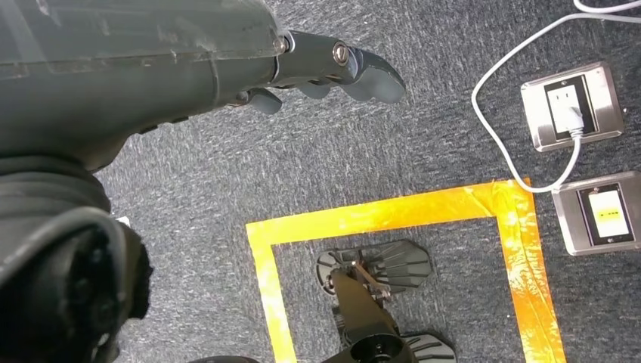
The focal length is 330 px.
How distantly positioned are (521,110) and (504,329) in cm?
40.7

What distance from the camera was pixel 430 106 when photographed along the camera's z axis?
63.5 cm

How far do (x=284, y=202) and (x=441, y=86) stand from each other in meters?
0.426

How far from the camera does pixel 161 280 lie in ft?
3.212

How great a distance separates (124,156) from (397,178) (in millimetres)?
837

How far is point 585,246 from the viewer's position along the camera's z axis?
54.2 cm

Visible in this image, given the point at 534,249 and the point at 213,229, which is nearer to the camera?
the point at 534,249

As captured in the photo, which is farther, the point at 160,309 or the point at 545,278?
the point at 160,309

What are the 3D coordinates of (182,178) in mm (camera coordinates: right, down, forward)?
(-391, -17, 909)

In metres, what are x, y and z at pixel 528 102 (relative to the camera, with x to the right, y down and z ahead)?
(0.362, -0.143, 0.565)

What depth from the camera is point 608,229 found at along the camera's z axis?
1.731ft

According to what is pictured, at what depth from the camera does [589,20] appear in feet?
1.728

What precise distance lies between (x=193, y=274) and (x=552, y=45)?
3.222 feet

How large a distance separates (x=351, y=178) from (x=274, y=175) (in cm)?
19.8

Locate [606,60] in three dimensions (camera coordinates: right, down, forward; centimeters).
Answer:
(46.1, -20.0, 52.2)

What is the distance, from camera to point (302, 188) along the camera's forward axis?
0.762m

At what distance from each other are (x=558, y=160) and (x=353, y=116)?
0.384 meters

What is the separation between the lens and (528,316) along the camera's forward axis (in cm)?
59.1

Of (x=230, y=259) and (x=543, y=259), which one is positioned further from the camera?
(x=230, y=259)

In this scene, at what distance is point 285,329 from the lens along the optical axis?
0.816 metres

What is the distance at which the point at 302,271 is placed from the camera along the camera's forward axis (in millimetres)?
782
